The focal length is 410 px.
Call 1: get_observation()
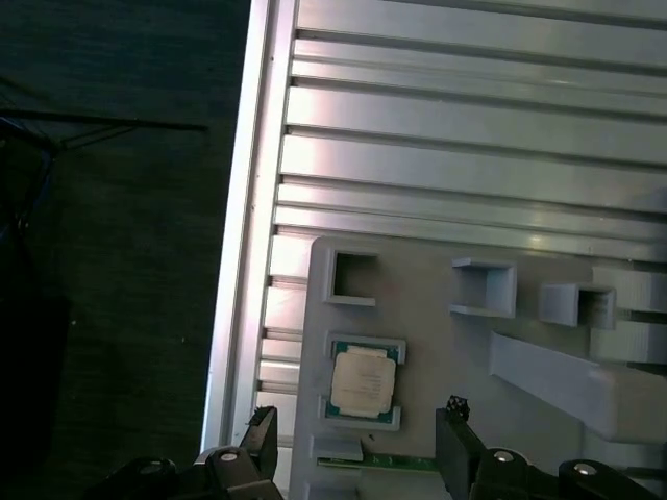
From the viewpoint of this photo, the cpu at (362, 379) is 0.292 m away.
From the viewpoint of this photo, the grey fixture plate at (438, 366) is 0.310 m away.
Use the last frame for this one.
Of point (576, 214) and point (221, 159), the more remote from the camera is point (221, 159).
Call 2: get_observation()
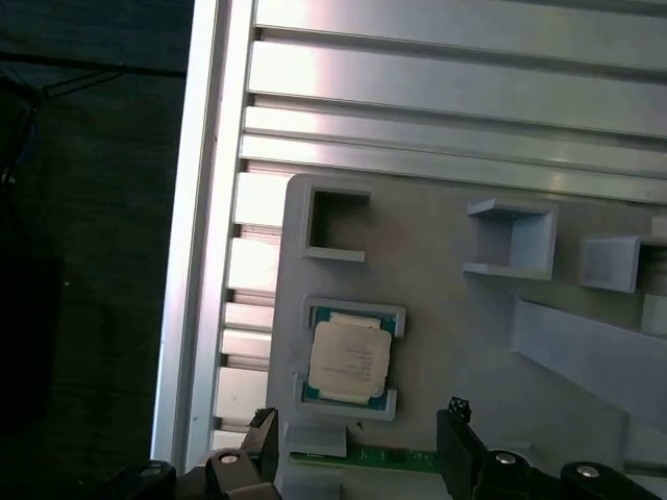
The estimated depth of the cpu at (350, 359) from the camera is 0.230 m.
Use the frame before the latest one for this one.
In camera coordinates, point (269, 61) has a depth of 0.329 m.
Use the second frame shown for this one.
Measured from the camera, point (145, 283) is 1.097 m away.
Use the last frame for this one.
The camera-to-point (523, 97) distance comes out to 0.246 m.
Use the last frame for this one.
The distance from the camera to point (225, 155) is 0.251 m.
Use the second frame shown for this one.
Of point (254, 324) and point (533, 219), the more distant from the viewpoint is point (254, 324).
